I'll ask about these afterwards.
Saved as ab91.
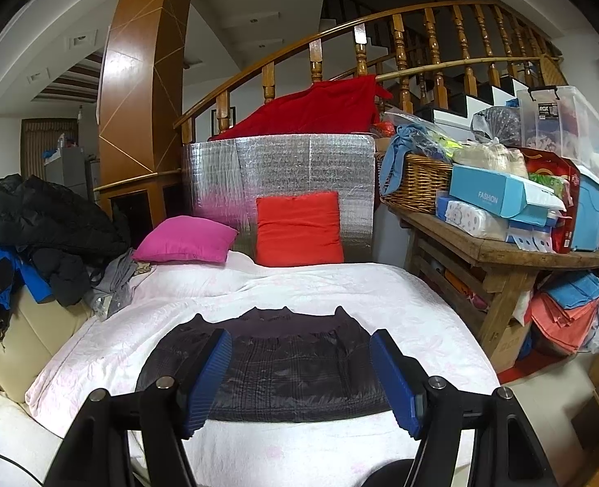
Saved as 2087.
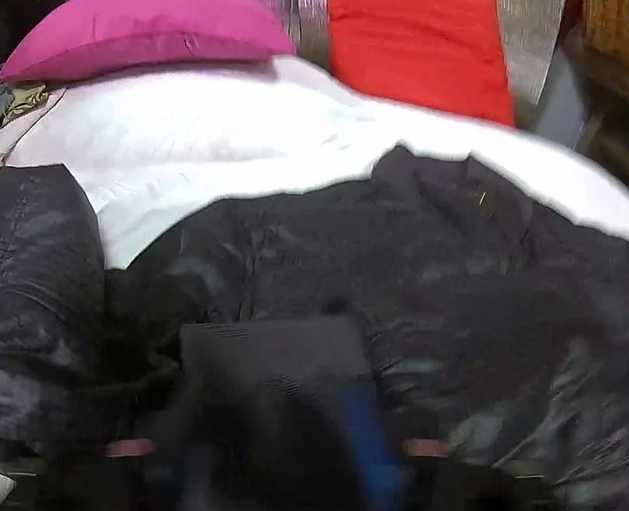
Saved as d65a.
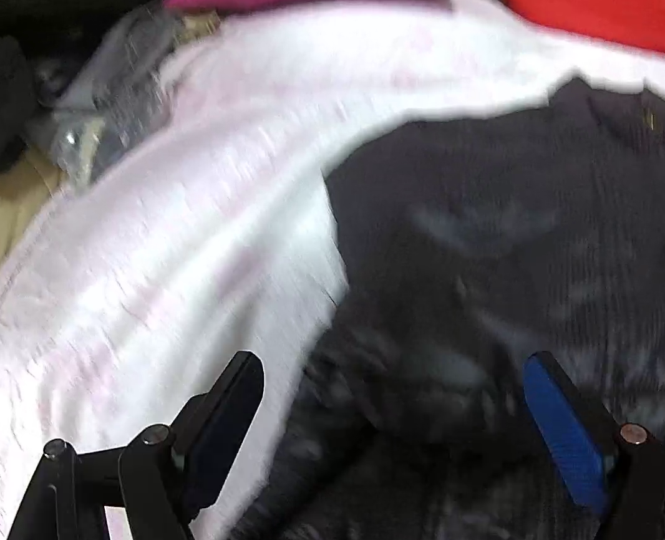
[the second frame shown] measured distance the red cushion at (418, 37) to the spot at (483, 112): 13.8 centimetres
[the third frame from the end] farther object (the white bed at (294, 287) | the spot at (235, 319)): the white bed at (294, 287)
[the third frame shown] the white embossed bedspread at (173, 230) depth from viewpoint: 27.8 centimetres
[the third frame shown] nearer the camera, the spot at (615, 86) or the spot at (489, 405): the spot at (489, 405)
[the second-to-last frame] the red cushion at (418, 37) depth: 41.5 centimetres
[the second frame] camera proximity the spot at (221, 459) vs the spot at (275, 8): the spot at (221, 459)
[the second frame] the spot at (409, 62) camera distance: 41.1 centimetres
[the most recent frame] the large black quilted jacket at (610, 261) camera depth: 13.4 centimetres
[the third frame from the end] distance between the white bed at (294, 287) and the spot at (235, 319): 29.6 centimetres
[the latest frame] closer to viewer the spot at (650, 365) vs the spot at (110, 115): the spot at (650, 365)
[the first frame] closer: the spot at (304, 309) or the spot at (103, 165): the spot at (304, 309)
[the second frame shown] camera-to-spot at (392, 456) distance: 7.8 centimetres
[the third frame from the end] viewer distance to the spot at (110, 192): 112.6 centimetres
